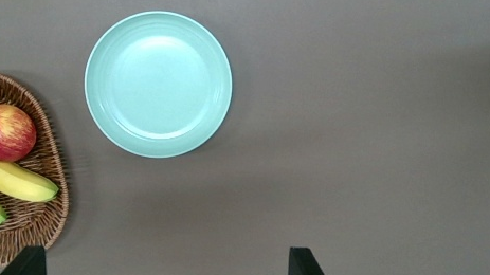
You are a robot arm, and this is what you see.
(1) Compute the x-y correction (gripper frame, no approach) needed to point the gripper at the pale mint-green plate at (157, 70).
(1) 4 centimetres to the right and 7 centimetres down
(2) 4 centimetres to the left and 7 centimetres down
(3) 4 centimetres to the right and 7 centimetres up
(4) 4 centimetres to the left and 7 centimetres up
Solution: (4) 4 centimetres to the left and 7 centimetres up
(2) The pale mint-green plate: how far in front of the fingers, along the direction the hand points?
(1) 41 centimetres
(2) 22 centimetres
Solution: (1) 41 centimetres
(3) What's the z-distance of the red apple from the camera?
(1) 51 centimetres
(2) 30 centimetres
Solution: (1) 51 centimetres
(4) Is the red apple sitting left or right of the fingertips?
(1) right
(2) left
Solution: (2) left
